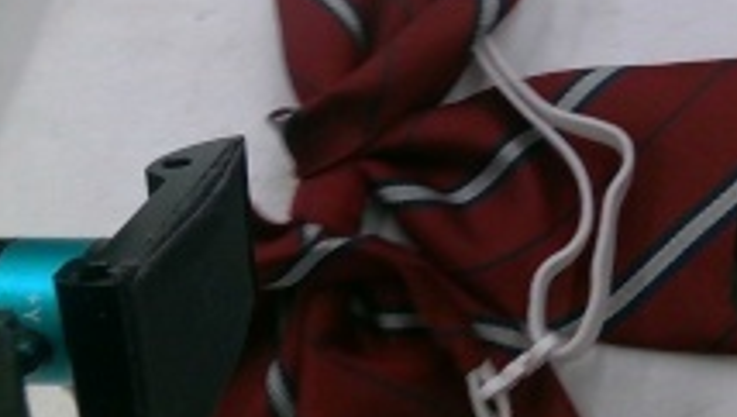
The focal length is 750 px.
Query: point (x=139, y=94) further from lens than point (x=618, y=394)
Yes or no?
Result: yes
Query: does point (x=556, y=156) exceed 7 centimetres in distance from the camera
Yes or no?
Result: yes
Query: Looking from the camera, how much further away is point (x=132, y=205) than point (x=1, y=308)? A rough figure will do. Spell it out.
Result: eleven centimetres
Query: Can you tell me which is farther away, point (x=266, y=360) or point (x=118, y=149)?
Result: point (x=118, y=149)
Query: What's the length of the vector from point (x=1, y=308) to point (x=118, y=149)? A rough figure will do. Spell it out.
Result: twelve centimetres
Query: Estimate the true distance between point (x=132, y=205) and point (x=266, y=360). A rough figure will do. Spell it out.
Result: five centimetres
